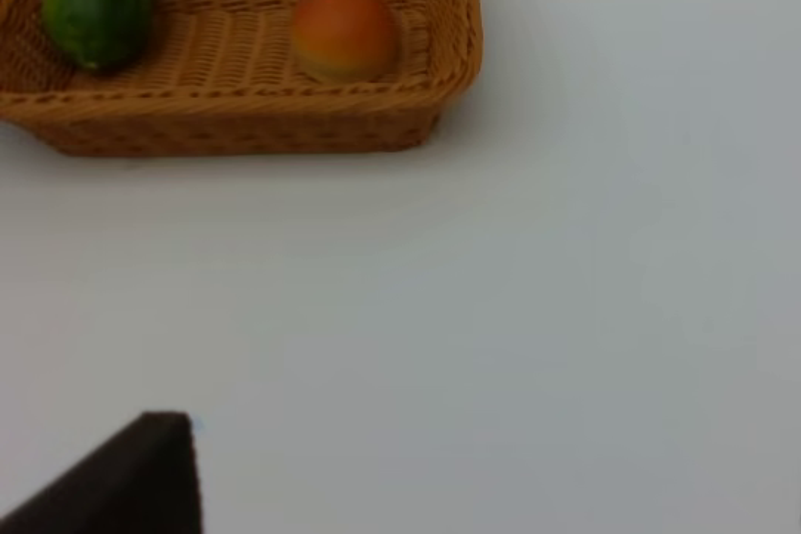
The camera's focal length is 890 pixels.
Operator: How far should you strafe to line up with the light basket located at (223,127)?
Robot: My estimate is 14.5 cm to the left.
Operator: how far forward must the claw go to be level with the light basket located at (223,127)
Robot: 39.6 cm ahead.
